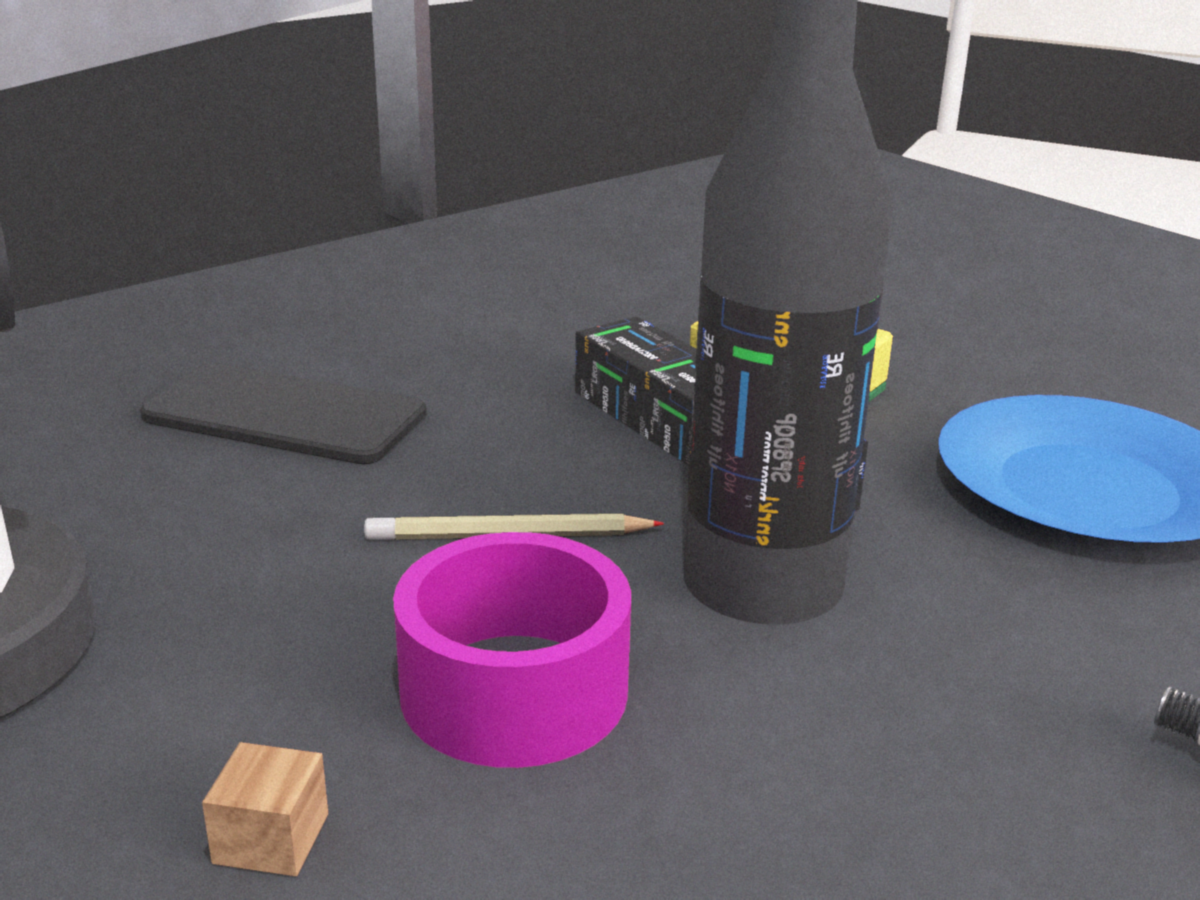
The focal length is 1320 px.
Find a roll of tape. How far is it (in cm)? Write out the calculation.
Location: (513, 687)
Edge pixels: (397, 650), (628, 650)
Size in the image = 628 - 397 = 231 px
True size ≈ 8.9 cm
Depth = focal length · true size / size in the image = 1320 · 8.9 / 231 = 50.9 cm
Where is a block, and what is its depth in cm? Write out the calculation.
Location: (266, 809)
Edge pixels: (256, 869), (273, 747)
Size in the image = √((273 - 256)² + (869 - 747)²) = 123 px
True size ≈ 4.1 cm
Depth = focal length · true size / size in the image = 1320 · 4.1 / 123 = 44.0 cm
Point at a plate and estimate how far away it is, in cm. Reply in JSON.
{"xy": [1080, 465], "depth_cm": 72.3}
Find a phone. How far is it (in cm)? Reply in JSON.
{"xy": [286, 412], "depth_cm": 75.1}
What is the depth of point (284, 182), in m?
3.244
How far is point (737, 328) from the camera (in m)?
0.535
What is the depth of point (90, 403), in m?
0.774
